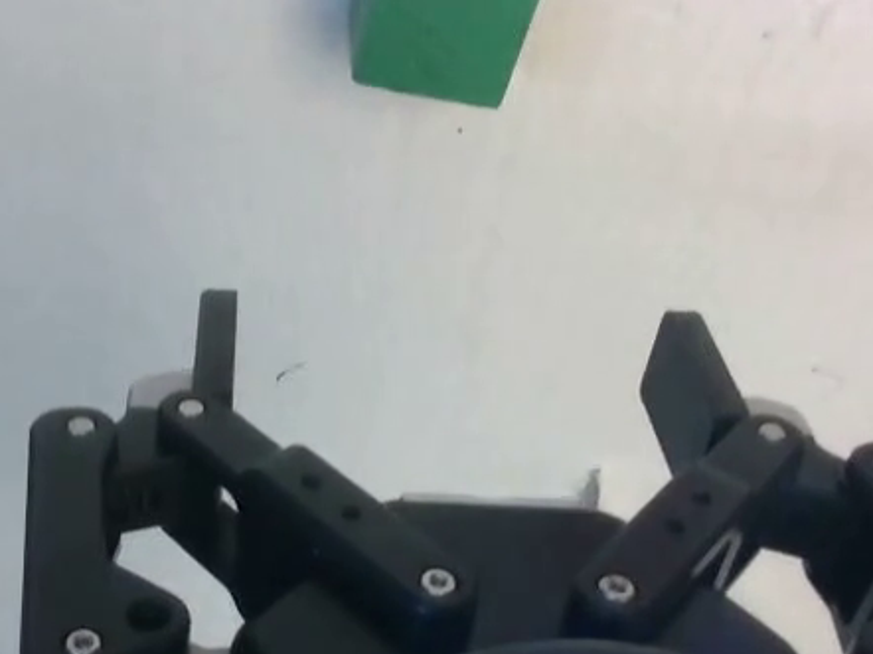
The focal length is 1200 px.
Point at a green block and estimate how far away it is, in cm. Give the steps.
Pixel: (443, 44)
Opposite edges: (350, 50), (520, 50)
Size in the image = 520 - 350 = 170 px
True size ≈ 5.3 cm
Distance = focal length · true size / size in the image = 1200 · 5.3 / 170 = 37.4 cm
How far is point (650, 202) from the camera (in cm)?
46.6
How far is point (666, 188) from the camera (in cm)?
46.2
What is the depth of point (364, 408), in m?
0.549
